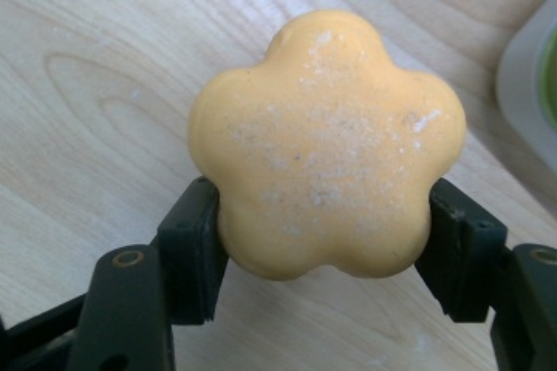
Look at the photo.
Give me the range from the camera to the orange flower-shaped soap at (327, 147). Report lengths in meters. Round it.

0.07

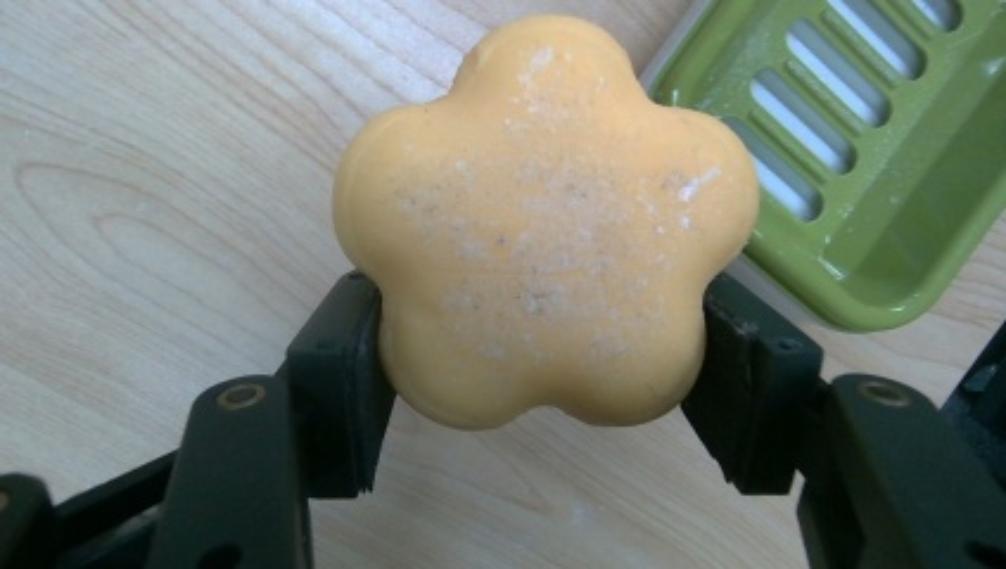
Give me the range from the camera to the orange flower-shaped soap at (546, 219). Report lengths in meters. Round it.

0.07

